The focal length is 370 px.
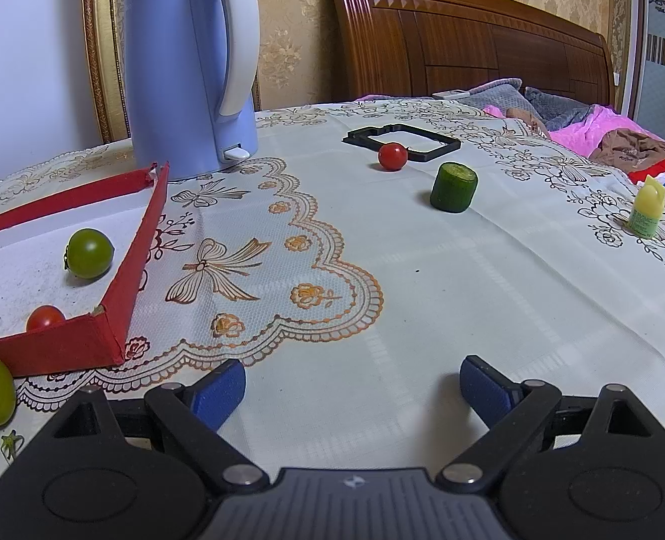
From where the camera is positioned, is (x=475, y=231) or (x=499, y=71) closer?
(x=475, y=231)

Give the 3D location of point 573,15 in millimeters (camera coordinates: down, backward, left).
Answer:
(-1326, -1294, -1214)

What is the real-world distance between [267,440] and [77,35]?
100.3 cm

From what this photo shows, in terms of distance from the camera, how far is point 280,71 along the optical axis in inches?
35.64

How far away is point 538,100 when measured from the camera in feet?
3.727

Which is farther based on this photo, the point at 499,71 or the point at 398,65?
the point at 499,71

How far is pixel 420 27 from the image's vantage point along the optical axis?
0.916 m

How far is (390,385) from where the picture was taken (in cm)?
15.2

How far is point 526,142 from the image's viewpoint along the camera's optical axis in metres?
0.437

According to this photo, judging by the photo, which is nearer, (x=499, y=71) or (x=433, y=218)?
(x=433, y=218)

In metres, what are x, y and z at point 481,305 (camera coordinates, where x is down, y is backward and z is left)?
(0.019, -0.188, -0.079)

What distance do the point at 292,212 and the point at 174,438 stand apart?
0.732ft

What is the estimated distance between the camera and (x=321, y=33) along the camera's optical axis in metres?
0.897

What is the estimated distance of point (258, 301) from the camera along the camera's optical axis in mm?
199

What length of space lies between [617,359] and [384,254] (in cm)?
15.0

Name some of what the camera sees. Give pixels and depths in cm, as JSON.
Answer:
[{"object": "blue kettle", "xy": [187, 61], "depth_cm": 29.6}, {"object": "small yellow-green bottle", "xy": [649, 212], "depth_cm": 23.0}, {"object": "red tomato", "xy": [391, 157], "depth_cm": 33.4}, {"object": "box", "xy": [142, 237], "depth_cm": 20.6}]

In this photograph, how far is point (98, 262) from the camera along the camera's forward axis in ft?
0.688

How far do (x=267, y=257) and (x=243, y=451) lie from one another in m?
0.129
